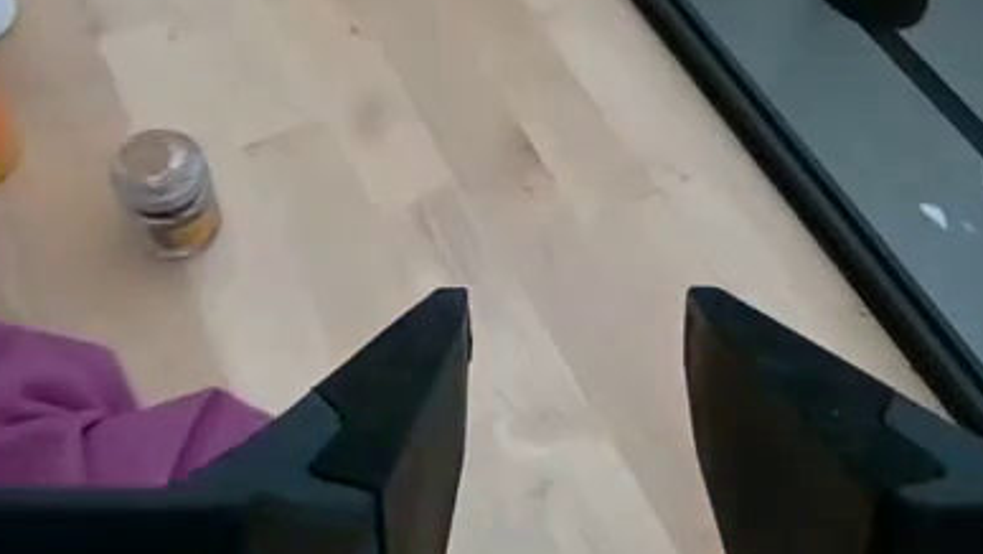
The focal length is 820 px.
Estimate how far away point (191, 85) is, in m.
0.44
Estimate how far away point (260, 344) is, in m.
0.37
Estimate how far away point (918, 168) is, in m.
1.59
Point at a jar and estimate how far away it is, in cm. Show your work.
Location: (156, 171)
Edge pixels: (126, 207), (210, 179)
Span in the image = sqrt((210 - 126)**2 + (207 - 179)**2) = 89 px
True span ~ 3.6 cm
Distance = focal length * true span / span in the image = 820 * 3.6 / 89 = 33.2 cm
